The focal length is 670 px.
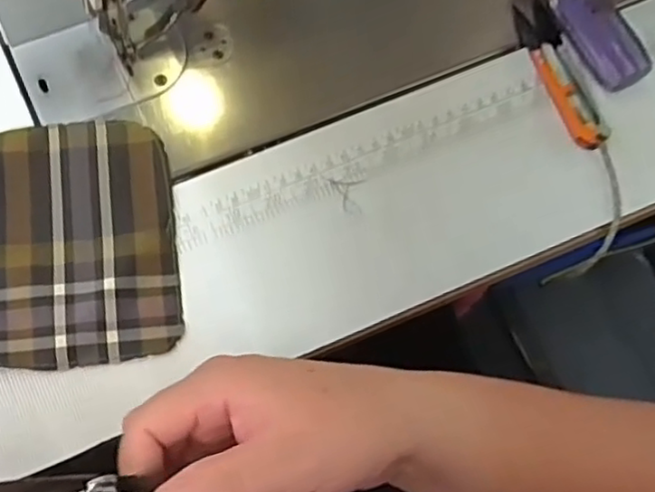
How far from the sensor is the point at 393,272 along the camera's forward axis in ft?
1.325

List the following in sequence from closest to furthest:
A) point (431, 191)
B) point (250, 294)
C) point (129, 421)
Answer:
point (129, 421) < point (250, 294) < point (431, 191)

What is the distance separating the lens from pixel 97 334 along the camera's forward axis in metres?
0.335

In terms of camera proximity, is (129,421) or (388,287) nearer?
(129,421)

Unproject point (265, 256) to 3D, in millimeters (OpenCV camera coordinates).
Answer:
(-38, 7, 380)

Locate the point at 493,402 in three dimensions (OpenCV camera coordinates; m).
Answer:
(0.068, 0.071, 0.320)

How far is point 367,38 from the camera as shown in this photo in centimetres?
63.4

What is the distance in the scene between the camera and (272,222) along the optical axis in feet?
1.267

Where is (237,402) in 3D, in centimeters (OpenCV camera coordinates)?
(-3.7, 6.3, 26.3)

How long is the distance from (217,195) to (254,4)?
350 millimetres

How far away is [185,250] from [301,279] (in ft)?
0.220

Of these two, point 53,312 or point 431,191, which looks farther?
point 431,191

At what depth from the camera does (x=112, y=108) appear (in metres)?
0.382

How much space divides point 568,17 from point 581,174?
94mm

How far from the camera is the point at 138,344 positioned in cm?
34.1

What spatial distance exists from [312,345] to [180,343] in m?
0.073

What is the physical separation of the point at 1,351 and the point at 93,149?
12.6 centimetres

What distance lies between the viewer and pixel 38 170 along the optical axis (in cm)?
35.8

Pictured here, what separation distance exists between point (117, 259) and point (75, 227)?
0.031m

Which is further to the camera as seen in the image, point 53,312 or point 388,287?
point 388,287

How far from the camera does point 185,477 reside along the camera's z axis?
234 millimetres

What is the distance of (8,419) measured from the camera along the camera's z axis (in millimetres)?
308

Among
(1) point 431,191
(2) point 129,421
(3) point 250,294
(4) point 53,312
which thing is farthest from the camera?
(1) point 431,191
